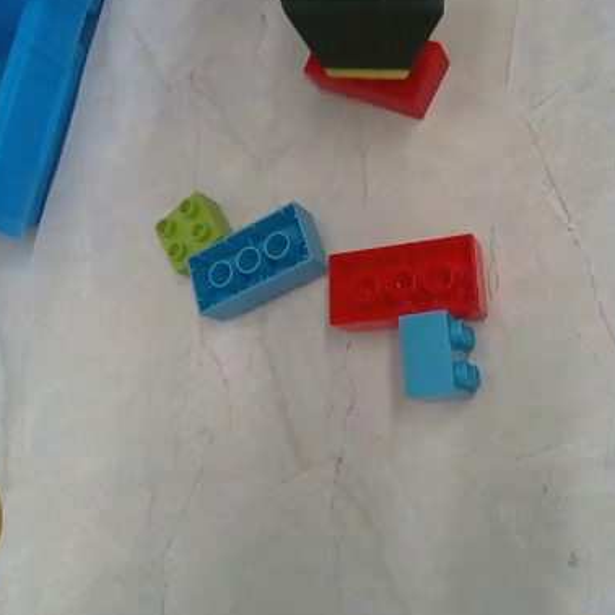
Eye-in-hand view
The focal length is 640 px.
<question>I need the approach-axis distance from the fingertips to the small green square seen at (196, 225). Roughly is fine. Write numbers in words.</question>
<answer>Twenty-three centimetres.</answer>
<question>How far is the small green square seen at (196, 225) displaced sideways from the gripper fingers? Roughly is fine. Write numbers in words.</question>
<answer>Six centimetres left.</answer>
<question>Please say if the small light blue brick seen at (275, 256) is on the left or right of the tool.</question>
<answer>Left.</answer>
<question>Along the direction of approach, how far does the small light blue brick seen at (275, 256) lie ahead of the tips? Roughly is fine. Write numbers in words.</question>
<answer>Twenty centimetres.</answer>
